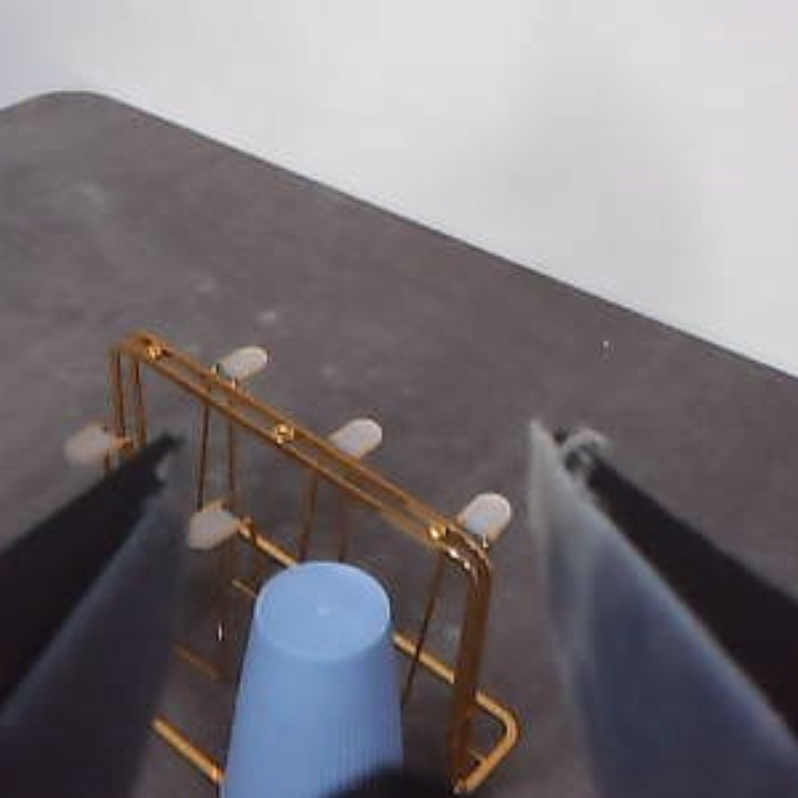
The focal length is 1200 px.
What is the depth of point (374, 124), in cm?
101.5
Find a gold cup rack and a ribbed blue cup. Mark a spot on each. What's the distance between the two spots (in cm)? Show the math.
Gold cup rack: at (481, 729), depth ≈ 61.3 cm
Ribbed blue cup: at (316, 727), depth ≈ 47.6 cm
Difference across the image ≈ 9.6 cm
Depth difference = 61.3 − 47.6 = 13.7 cm
Straight-line distance = √(difference across the image² + depth difference²) = √(9.6² + 13.7²) = 16.7 cm
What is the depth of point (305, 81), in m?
1.035
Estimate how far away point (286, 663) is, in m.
0.470
